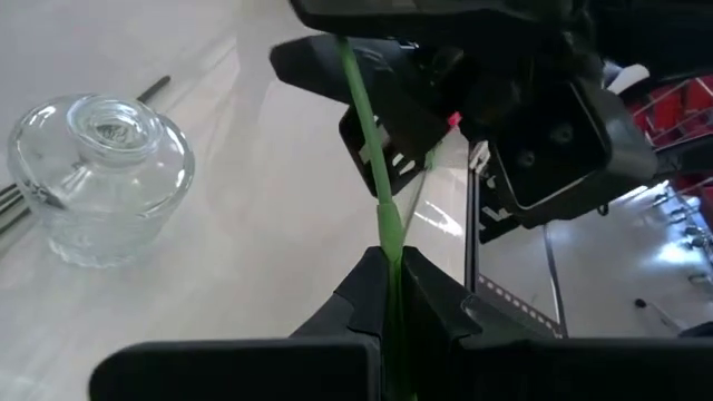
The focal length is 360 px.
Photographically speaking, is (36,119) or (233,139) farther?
(233,139)

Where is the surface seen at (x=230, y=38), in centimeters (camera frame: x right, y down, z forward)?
(-13.6, -17.4, 37.5)

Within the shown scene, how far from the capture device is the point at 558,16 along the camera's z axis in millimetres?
112

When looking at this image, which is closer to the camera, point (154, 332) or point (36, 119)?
point (36, 119)

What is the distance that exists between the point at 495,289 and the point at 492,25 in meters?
1.947

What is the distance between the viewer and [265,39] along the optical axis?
41.0cm

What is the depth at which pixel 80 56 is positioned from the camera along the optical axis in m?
0.268

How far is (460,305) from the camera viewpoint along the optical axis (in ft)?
0.227

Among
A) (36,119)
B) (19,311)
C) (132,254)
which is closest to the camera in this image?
(36,119)

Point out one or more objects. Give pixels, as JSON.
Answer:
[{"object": "thin green stem", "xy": [373, 167]}]

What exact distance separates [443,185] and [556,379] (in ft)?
1.456

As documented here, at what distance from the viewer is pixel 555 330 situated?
200.1 cm

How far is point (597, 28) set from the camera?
5.01 inches

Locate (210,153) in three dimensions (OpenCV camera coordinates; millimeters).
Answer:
(-121, -41, 290)

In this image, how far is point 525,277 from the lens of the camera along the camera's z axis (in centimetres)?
210.6

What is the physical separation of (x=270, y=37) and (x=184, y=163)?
0.292m

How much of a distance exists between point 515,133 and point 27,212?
25.9 cm

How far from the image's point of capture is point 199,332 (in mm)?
220
